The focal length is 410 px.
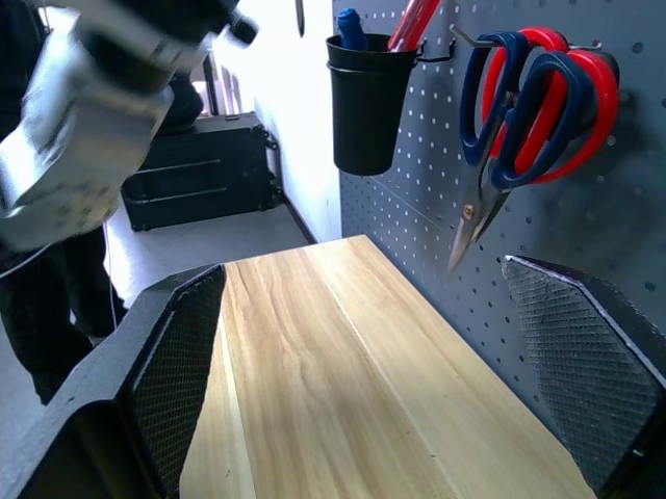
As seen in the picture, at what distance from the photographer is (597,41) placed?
232 millimetres

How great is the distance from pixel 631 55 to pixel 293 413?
1.117 feet

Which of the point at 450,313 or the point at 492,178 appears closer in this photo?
the point at 492,178

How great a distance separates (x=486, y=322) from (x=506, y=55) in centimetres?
26.9

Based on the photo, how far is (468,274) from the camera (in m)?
0.416

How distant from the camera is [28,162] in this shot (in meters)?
0.217

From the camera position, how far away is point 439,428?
0.339 meters

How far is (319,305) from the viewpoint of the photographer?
49.3 centimetres

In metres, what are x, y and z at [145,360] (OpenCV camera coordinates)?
(-0.028, 0.018, 0.062)

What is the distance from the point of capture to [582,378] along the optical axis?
7.3 cm

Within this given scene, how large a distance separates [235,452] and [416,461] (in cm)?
14.2

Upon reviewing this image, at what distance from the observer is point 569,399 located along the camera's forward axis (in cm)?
7.8

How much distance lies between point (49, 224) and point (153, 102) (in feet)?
0.317

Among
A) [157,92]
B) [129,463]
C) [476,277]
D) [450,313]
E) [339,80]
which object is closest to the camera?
[129,463]

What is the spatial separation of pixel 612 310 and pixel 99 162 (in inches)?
9.47

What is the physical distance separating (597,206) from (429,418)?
21.4cm

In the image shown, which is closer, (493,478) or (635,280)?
(635,280)

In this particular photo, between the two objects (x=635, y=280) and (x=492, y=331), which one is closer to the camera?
(x=635, y=280)

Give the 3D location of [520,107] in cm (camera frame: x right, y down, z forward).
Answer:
(10.1, -7.2, 21.7)

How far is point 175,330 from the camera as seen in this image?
0.071 m

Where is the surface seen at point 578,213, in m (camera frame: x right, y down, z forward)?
(0.165, -0.020, 0.271)

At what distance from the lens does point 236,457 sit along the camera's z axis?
0.315 meters

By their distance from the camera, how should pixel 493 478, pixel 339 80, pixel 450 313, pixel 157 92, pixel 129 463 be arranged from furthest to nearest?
1. pixel 450 313
2. pixel 339 80
3. pixel 493 478
4. pixel 157 92
5. pixel 129 463
